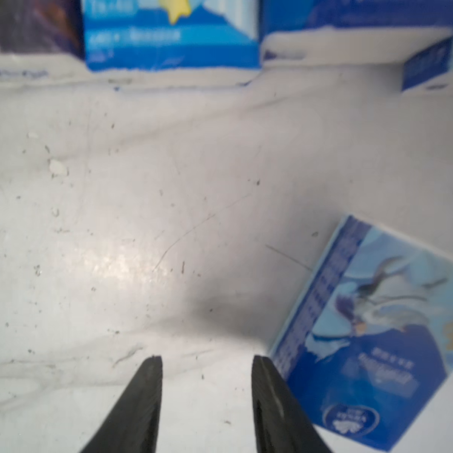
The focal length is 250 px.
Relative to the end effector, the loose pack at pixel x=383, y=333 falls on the right.
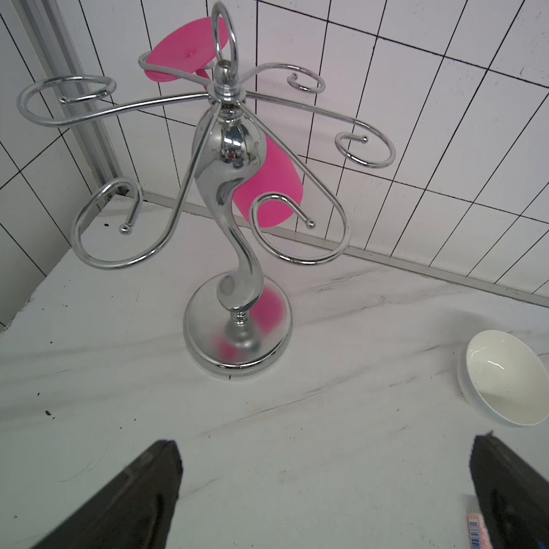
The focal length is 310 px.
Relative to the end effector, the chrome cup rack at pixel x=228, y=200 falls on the left.
